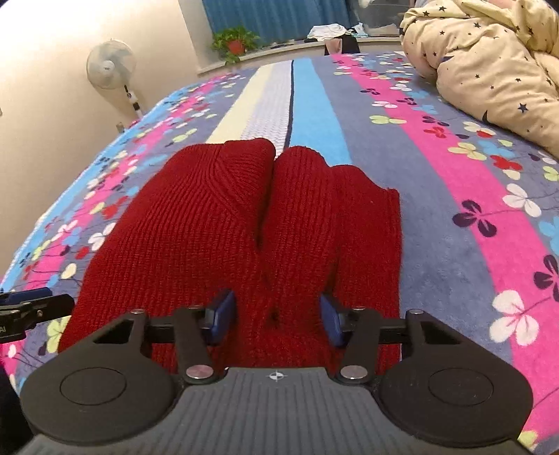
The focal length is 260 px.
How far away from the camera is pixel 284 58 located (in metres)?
1.687

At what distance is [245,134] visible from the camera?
21.61 inches

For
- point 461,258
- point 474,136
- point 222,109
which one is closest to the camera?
point 461,258

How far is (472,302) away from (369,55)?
142.9 cm

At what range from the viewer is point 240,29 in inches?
66.99

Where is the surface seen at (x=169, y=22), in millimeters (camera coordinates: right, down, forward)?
(-856, -1674, 1438)

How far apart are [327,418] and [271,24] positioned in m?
2.780

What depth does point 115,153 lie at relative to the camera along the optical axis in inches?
30.08

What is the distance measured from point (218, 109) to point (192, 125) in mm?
121

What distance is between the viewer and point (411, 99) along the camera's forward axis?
0.569 m

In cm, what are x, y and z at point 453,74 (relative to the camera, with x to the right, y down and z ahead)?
(41.9, -38.1, 43.0)

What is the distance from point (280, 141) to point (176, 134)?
15.51 inches

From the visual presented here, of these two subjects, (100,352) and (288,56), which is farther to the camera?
(288,56)

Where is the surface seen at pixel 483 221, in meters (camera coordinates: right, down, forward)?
(0.242, -0.015, 0.239)

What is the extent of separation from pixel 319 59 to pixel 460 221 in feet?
4.336

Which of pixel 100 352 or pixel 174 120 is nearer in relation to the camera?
pixel 100 352

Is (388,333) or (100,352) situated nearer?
(100,352)

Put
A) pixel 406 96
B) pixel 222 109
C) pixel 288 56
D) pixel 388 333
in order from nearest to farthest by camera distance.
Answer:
pixel 388 333
pixel 406 96
pixel 222 109
pixel 288 56

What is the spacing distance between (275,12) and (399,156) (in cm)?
245.9

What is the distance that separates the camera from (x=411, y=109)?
0.516m

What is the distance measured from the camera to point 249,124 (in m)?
0.591

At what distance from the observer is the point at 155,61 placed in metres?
1.643

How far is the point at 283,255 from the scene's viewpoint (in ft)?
0.529
